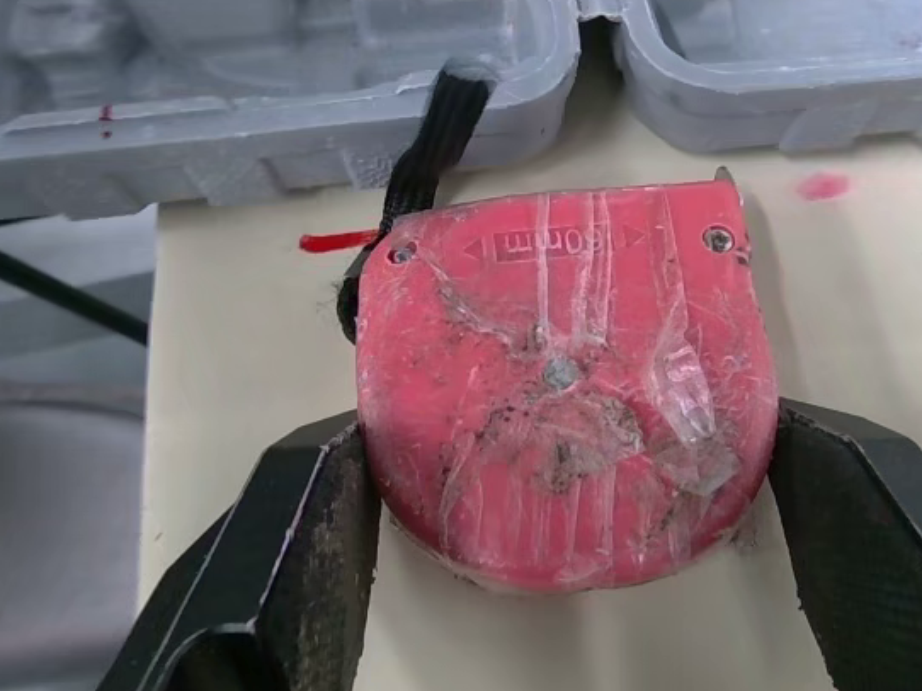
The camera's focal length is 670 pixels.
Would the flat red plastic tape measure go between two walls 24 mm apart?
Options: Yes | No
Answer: No
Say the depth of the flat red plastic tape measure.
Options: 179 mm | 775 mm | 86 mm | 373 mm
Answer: 86 mm
